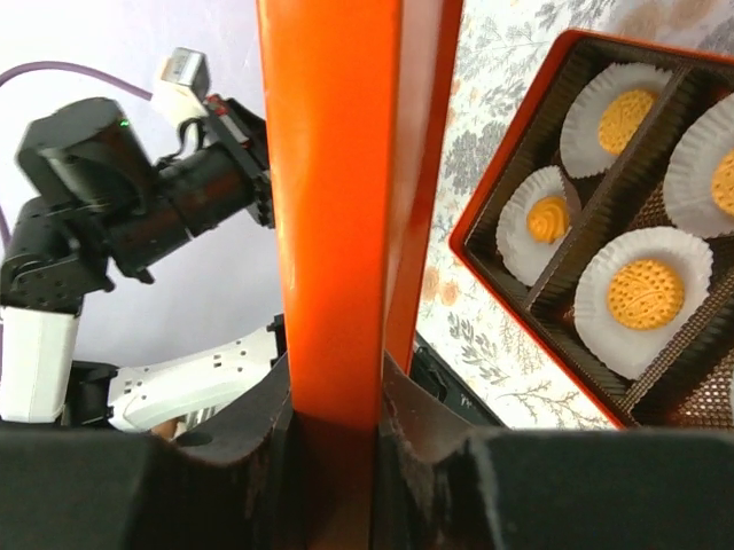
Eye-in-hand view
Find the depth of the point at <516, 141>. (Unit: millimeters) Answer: It's about 430 mm away.
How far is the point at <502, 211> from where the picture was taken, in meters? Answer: Around 0.457 m.
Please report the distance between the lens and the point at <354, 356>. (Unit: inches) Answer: Roughly 3.2 in from the viewpoint.
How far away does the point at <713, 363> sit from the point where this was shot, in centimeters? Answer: The depth is 29.9 cm.
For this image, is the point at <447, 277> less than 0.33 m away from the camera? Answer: No
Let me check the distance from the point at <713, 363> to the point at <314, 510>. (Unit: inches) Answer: My estimate is 11.6 in.
